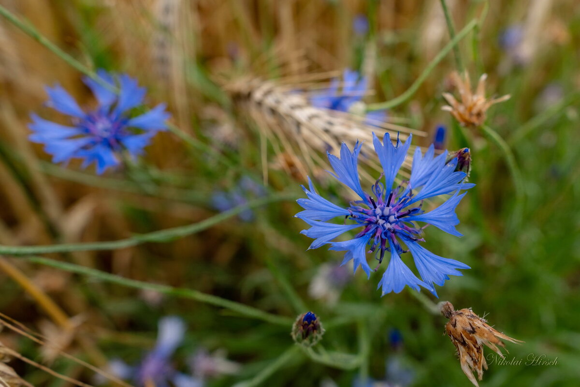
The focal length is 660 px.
(1) will need to grip the green stem at [166, 291], how wide is it
Solution: approximately 0.2 centimetres
(2) How wide does the blue cornflower at [389, 215] measure?
Solution: approximately 4.0 centimetres
(3) Please tell me the depth of the blue cornflower at [389, 215] as seen from the camera.
Solution: approximately 17.1 centimetres
